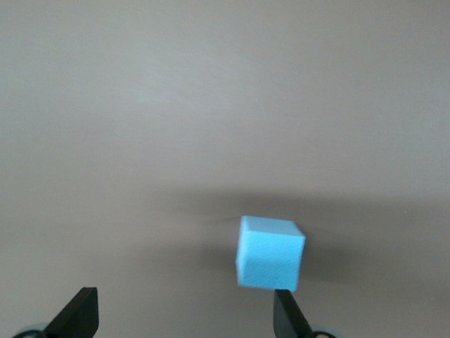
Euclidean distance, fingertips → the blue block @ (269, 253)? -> Roughly 14.7 cm.
